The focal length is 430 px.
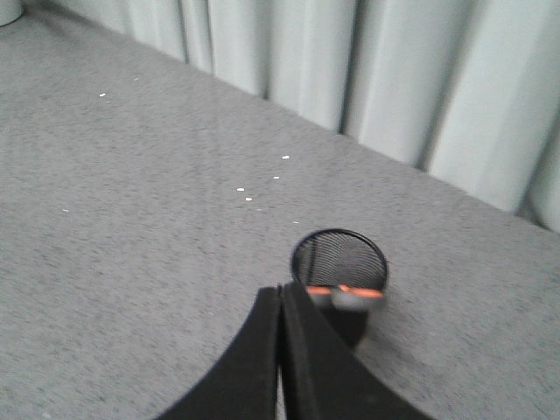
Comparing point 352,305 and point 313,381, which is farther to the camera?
point 352,305

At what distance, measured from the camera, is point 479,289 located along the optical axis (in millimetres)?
485

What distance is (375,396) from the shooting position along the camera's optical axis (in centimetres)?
6.5

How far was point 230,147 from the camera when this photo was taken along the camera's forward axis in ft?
2.12

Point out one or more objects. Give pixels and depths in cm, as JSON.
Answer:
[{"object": "bucket", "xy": [340, 263], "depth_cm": 40.7}]

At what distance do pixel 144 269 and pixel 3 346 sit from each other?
14.7cm

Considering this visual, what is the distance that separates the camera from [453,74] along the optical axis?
55.2 cm

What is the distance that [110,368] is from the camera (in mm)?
406

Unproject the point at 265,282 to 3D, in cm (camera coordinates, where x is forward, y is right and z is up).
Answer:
(48.0, -2.0, -9.1)

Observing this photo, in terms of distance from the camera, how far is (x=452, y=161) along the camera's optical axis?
1.961 ft

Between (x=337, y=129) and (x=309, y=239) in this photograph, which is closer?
(x=309, y=239)

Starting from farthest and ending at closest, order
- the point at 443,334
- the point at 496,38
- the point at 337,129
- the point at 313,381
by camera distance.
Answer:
1. the point at 337,129
2. the point at 496,38
3. the point at 443,334
4. the point at 313,381

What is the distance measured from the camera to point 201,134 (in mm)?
665

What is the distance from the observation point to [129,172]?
23.53 inches

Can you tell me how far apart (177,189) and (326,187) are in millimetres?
204

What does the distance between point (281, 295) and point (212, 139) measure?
576mm

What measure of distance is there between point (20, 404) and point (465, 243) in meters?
0.50

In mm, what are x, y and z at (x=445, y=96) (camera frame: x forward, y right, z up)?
(573, 216, 138)
